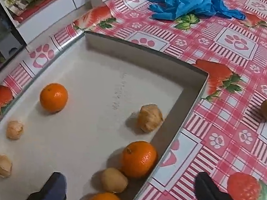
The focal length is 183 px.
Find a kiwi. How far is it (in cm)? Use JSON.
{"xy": [114, 180], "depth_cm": 16.5}
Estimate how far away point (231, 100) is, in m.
0.212
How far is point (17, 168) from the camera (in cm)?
20.9
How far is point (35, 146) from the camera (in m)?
0.220
